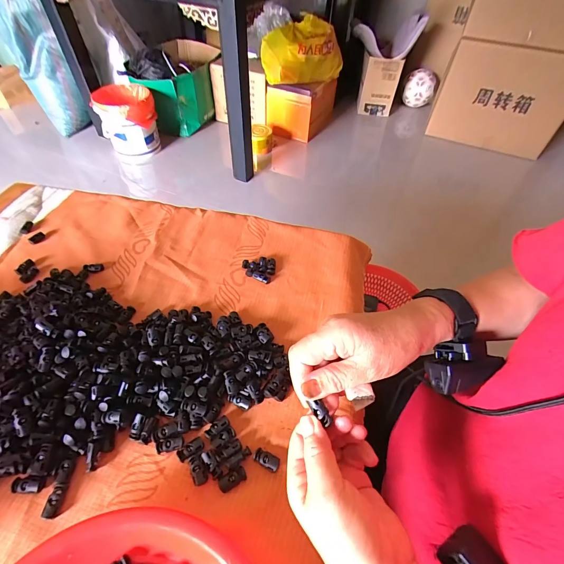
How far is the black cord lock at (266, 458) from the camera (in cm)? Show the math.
Opposite edges: (254, 453), (279, 467)
Actual size ≈ 2.9 cm
Apparent size = √((279 - 254)² + (467 - 453)²) = 29 px
Focal length ≈ 310 px
Depth = focal length × actual size / apparent size = 310 × 2.9 / 29 = 31.0 cm
